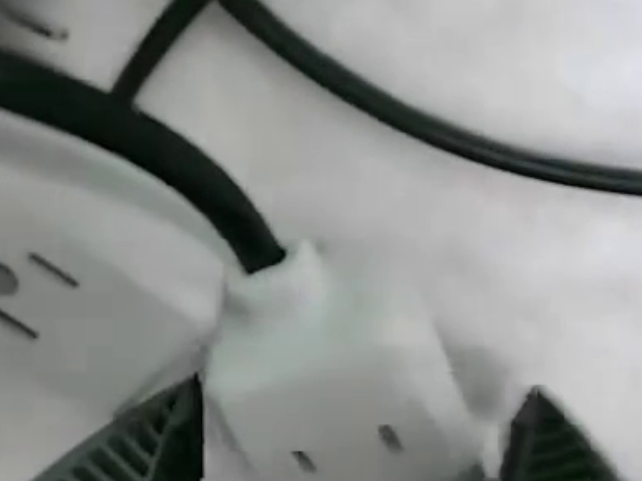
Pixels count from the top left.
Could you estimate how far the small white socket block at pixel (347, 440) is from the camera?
11.5 centimetres
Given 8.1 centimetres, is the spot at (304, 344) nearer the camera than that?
no
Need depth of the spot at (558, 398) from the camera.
13.4 centimetres
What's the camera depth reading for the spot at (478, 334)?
12.7 centimetres
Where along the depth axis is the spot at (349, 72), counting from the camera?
10.7 centimetres
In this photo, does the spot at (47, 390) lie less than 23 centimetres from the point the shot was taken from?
yes
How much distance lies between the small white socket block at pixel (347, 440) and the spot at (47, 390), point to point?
5.2 centimetres
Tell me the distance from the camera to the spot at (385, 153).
11.3 centimetres
